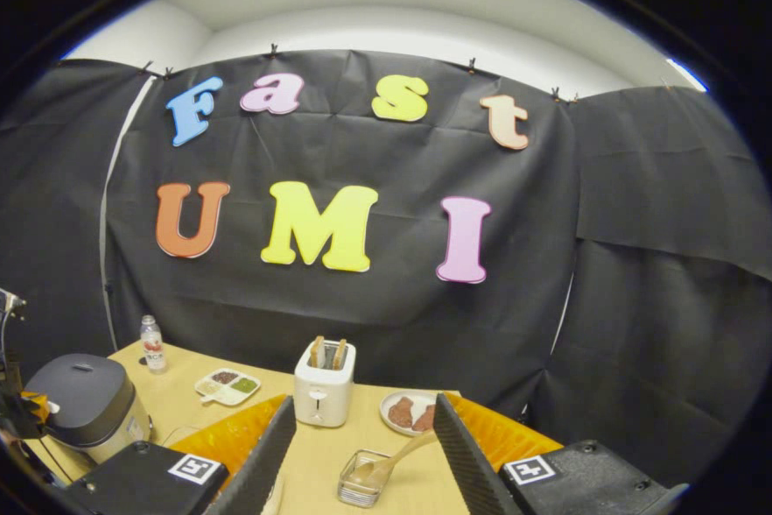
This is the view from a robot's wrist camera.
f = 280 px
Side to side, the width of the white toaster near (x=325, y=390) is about 12.0 centimetres.
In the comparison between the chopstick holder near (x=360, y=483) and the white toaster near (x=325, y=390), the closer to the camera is the chopstick holder.
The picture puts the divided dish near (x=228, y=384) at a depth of 68.4 centimetres.
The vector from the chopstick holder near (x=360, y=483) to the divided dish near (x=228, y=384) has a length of 50.1 centimetres.
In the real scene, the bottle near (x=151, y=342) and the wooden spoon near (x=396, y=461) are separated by 71.3 centimetres, point to point.
